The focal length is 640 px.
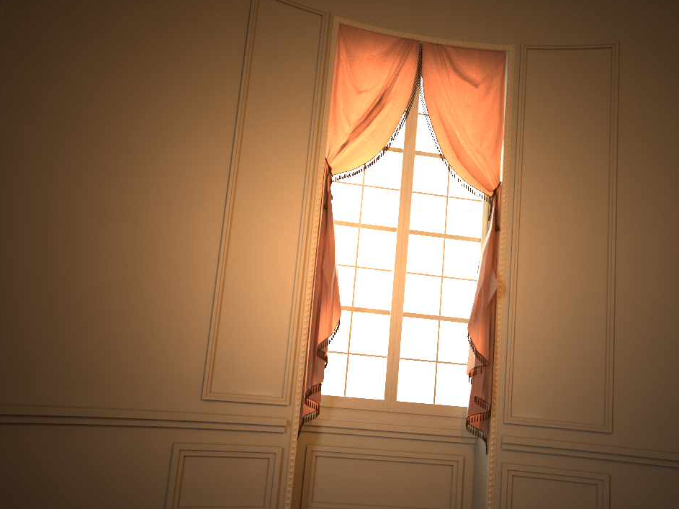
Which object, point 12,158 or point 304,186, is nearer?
point 12,158

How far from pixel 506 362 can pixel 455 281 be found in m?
0.72

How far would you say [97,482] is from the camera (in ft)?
11.6

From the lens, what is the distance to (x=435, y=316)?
183 inches

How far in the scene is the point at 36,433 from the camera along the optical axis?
3.37 m

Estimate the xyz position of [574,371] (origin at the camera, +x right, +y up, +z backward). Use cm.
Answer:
(160, -79, -428)

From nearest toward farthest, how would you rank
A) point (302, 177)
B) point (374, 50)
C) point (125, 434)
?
point (125, 434)
point (302, 177)
point (374, 50)

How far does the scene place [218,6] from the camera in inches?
171

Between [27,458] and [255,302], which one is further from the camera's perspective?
[255,302]

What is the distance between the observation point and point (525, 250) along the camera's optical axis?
4519mm

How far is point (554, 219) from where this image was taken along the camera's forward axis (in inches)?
178

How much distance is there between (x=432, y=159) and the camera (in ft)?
16.1

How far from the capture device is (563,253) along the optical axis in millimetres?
4466

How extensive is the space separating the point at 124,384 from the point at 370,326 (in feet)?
5.68

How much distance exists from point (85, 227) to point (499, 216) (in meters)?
2.77

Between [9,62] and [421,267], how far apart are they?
9.47 ft

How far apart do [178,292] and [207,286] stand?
18 centimetres

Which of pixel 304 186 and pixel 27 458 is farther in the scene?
pixel 304 186

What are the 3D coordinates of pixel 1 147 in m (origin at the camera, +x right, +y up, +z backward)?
(-1.74, 0.55, -3.35)

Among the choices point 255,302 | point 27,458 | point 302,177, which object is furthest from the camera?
point 302,177

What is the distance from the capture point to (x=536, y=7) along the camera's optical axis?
4.90 meters

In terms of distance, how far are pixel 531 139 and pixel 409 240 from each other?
116 centimetres

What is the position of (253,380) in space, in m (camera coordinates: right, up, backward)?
(-0.55, -0.81, -4.09)
